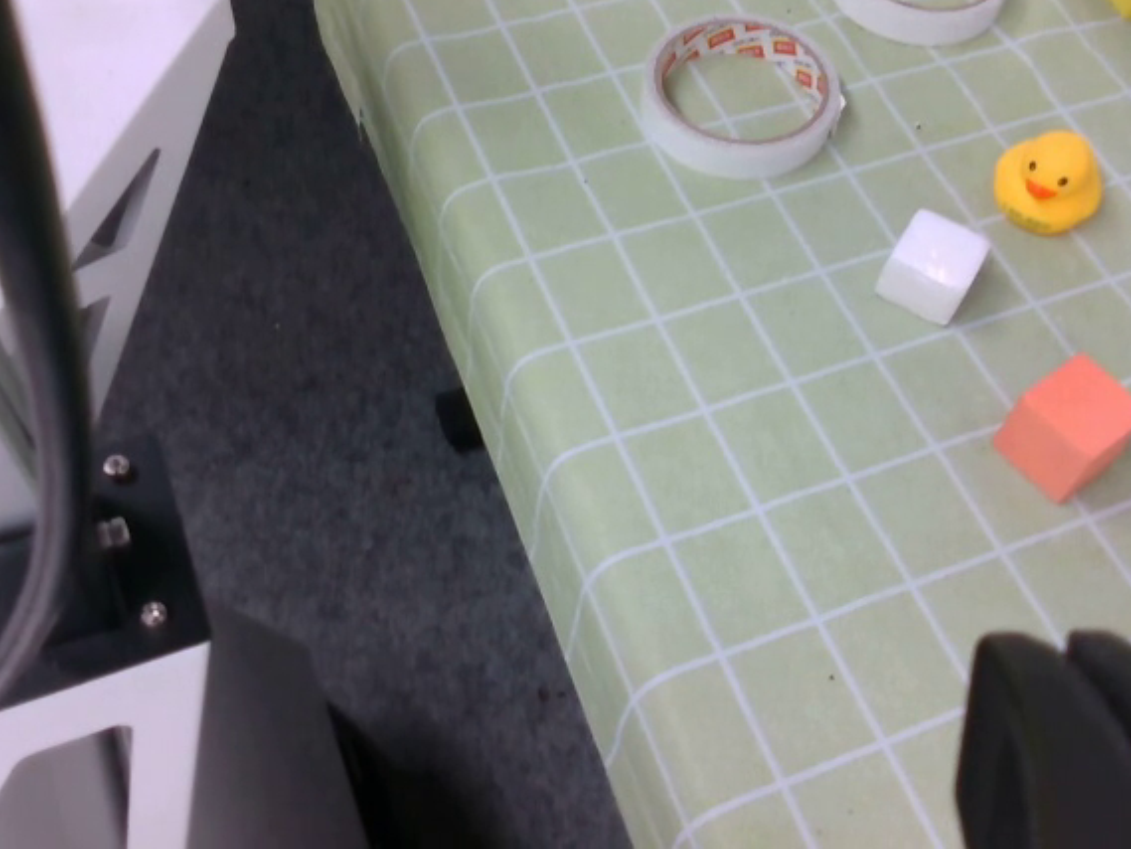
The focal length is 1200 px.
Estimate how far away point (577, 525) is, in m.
0.48
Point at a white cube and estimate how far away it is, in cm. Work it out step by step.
Location: (935, 261)
Opposite edges: (911, 309), (953, 224)
Size in the image = sqrt((953 - 911)^2 + (309 - 224)^2) = 95 px
Real size: about 4.0 cm
Distance from the camera = focal length * real size / size in the image = 1200 * 4.0 / 95 = 50.5 cm
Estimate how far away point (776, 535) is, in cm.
46.8
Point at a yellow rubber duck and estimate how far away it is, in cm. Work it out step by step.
Location: (1046, 173)
Opposite edges: (1030, 139), (1066, 229)
Size in the image = sqrt((1066 - 1030)^2 + (229 - 139)^2) = 97 px
Real size: about 4.4 cm
Distance from the camera = focal length * real size / size in the image = 1200 * 4.4 / 97 = 54.4 cm
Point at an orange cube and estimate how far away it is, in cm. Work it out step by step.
Location: (1072, 422)
Opposite edges: (1026, 474), (1113, 379)
Size in the image = sqrt((1113 - 1026)^2 + (474 - 379)^2) = 129 px
Real size: about 4.9 cm
Distance from the camera = focal length * real size / size in the image = 1200 * 4.9 / 129 = 45.6 cm
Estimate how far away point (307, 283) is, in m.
1.35
